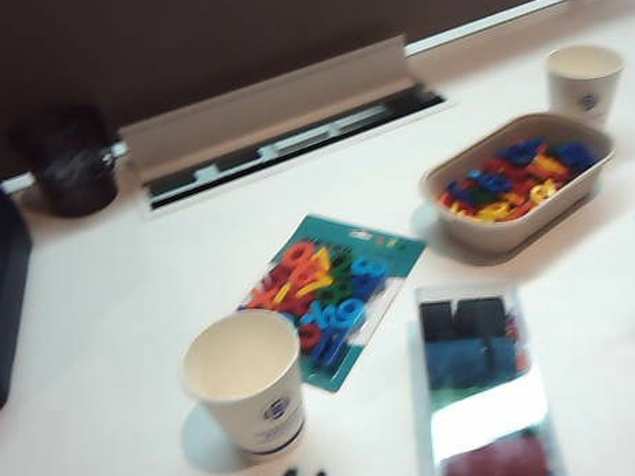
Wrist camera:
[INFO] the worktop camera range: 44.1 centimetres
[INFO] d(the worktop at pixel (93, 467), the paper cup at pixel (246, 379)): 12.2 centimetres
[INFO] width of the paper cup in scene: 7.1 centimetres
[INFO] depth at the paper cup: 44.6 centimetres
